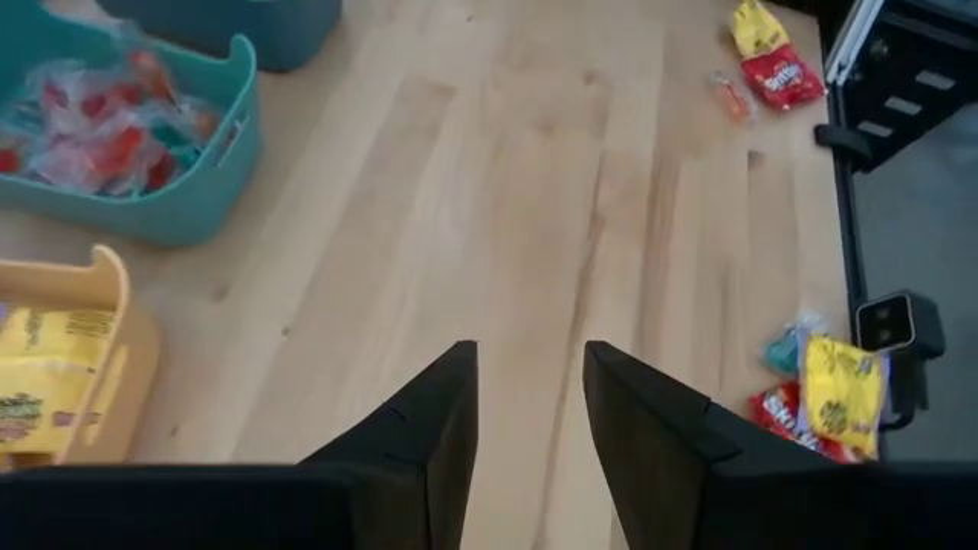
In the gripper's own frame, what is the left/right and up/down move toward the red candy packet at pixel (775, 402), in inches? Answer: right by 8 in, down by 6 in
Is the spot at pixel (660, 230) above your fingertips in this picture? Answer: yes
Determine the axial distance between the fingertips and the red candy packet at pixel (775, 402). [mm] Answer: 209 mm
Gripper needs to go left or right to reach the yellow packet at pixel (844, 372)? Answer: right
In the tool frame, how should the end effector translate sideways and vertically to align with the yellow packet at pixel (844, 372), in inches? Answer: right by 10 in, down by 5 in
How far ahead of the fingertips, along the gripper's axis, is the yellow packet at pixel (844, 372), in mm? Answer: 219 mm
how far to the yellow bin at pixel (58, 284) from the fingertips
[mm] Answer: 304 mm
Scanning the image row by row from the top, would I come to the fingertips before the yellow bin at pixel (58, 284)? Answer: no
